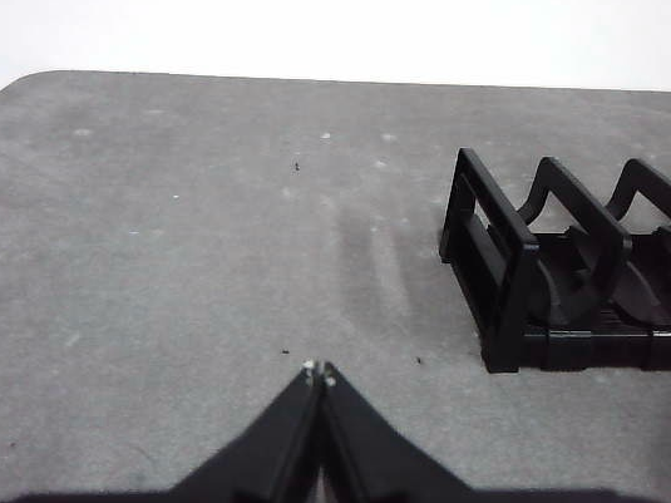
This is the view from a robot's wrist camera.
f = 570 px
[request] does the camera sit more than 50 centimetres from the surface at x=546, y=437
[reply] nope
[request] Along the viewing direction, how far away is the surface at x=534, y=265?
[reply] 27.0 centimetres
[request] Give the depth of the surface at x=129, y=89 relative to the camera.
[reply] 67.1 centimetres
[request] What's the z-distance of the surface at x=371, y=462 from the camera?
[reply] 8.5 centimetres
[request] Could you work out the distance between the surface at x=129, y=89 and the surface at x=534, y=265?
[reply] 55.8 centimetres
